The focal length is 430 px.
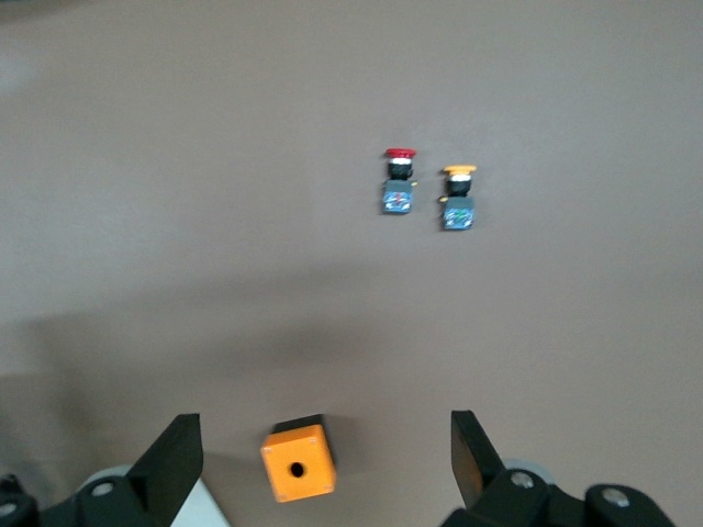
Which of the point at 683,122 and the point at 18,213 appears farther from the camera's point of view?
the point at 18,213

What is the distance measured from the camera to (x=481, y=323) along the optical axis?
0.556 metres

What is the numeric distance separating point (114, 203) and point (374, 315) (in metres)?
0.381

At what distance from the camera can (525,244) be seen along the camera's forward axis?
54.0 cm

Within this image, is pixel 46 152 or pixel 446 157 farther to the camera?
pixel 46 152

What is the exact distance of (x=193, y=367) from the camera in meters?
0.591

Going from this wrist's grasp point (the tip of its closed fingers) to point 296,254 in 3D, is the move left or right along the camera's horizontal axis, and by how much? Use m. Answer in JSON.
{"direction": "left", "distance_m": 0.066}

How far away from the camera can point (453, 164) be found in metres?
0.535

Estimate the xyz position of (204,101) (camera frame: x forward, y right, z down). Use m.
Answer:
(0.547, -0.193, -0.212)

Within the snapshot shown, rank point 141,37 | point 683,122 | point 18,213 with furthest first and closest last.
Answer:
point 18,213 → point 141,37 → point 683,122

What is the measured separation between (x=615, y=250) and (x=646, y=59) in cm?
23.1

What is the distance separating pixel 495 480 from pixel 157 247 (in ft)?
1.842

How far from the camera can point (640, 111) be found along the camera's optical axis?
20.13 inches

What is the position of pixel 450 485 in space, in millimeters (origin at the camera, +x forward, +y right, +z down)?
(587, 134, 307)

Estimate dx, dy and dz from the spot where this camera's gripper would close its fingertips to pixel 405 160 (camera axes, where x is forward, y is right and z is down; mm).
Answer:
(349, 73, -186)

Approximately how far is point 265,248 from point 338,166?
145mm

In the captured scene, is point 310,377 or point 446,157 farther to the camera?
point 310,377

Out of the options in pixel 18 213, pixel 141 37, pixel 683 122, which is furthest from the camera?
pixel 18 213

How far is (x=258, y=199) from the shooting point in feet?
1.828

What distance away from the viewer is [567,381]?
557 mm

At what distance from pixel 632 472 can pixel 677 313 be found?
0.223m

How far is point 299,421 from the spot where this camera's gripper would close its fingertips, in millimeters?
456

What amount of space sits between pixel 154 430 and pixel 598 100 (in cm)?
73.7

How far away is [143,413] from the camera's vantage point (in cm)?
60.4

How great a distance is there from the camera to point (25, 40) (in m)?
0.553

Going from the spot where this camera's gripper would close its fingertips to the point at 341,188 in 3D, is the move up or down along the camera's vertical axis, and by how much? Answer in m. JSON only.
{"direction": "up", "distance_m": 0.159}

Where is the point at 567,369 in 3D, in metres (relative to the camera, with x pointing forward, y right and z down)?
(0.556, 0.280, 0.137)
